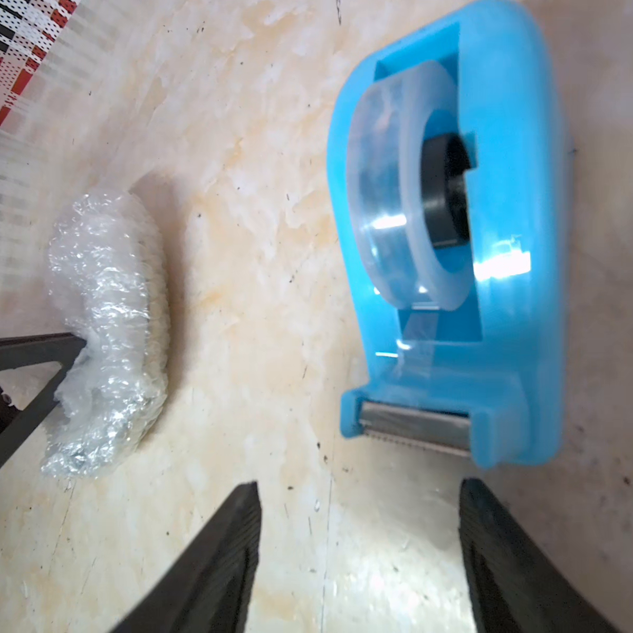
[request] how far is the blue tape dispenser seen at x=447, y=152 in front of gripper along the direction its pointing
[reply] 0.020 meters.
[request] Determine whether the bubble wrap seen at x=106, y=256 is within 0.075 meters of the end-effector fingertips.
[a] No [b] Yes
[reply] a
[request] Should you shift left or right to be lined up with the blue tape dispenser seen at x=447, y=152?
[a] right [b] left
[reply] a
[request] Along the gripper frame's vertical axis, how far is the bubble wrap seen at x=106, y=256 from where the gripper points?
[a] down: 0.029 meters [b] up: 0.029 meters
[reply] b
